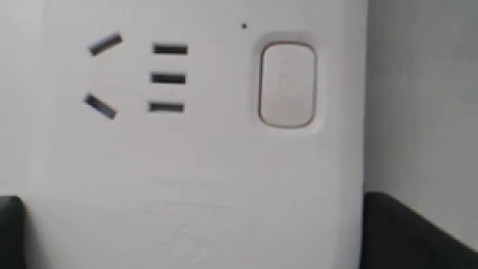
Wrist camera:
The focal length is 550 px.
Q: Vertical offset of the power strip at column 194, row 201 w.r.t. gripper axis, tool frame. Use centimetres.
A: up by 1.6 cm
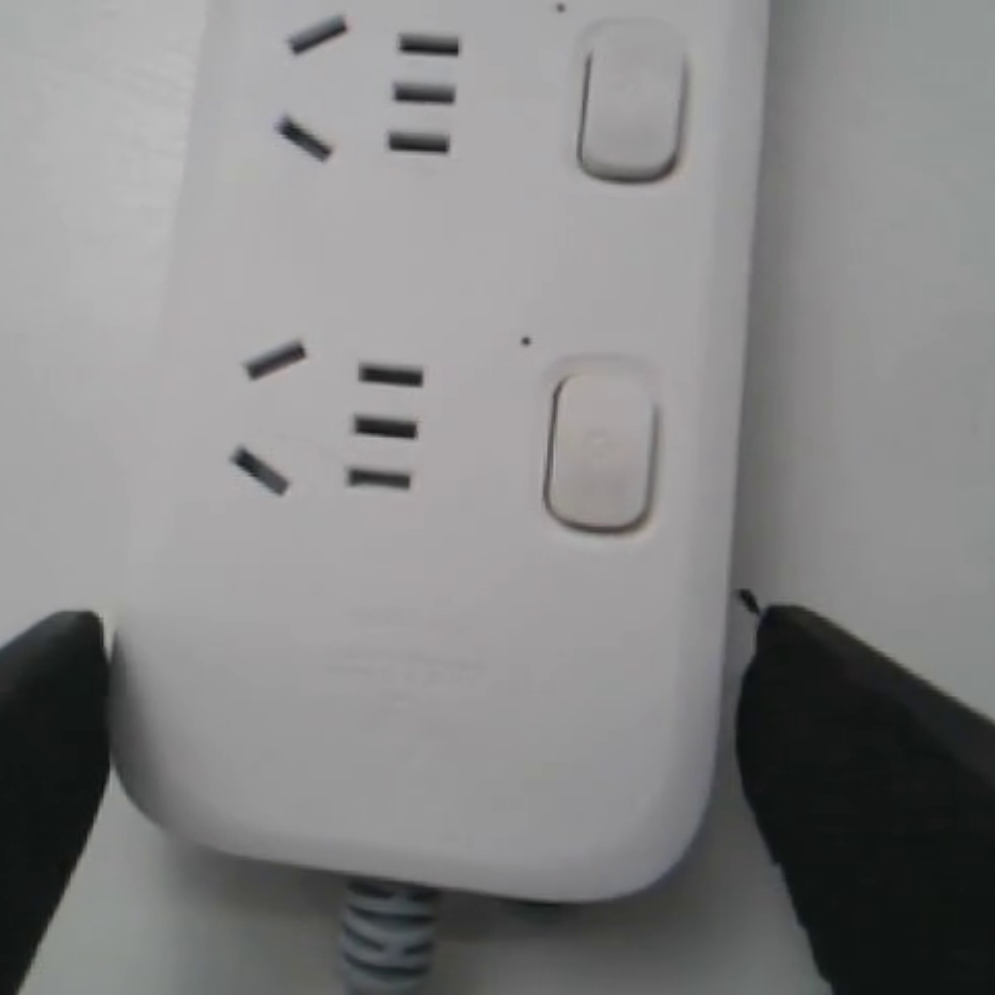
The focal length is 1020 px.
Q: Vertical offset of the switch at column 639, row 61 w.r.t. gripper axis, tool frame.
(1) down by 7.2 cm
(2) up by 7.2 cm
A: (2) up by 7.2 cm
